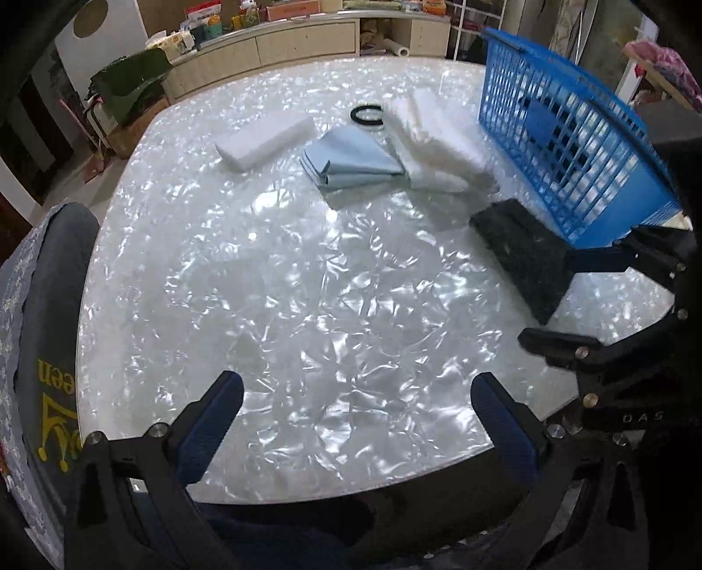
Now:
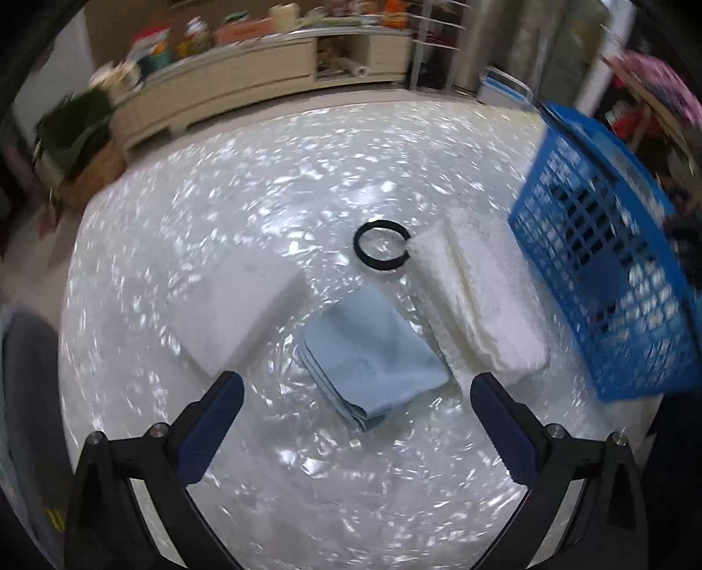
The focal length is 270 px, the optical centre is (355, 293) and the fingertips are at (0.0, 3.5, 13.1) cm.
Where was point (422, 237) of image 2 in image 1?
[392, 102]
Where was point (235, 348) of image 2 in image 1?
[256, 147]
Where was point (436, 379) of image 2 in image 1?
[391, 168]
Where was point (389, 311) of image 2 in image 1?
[365, 137]
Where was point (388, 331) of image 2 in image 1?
[361, 144]
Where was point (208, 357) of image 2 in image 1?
[236, 151]
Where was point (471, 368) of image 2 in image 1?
[417, 160]
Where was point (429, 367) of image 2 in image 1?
[386, 162]
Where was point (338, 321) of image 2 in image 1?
[328, 139]
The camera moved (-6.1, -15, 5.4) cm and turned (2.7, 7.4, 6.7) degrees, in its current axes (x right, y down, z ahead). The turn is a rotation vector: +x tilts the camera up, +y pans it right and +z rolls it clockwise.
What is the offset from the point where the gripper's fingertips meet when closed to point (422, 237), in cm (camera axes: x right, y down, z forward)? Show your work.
Same point in image 1: (392, 102)
Lens distortion: too large to triangulate
Depth by eye ~ 18.2 cm
Right of the camera ~ 4.7 cm
Down from the camera ~ -3.9 cm
Offset = (right, down, depth) - fingertips = (4.7, -3.9, 18.2) - (0.0, 3.5, 13.1) = (4.7, -7.4, 5.1) cm
Would closing now pinch that exact spot? no
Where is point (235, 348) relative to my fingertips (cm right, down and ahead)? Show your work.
Same point in image 1: (256, 147)
Lens distortion: too large to triangulate
Depth by eye ~ 15.4 cm
Right of the camera ~ -7.5 cm
Down from the camera ~ 3.4 cm
Offset = (right, down, depth) - fingertips = (-7.5, 3.4, 15.4) - (0.0, 3.5, 13.1) = (-7.5, -0.1, 2.3) cm
Would closing now pinch that exact spot? no
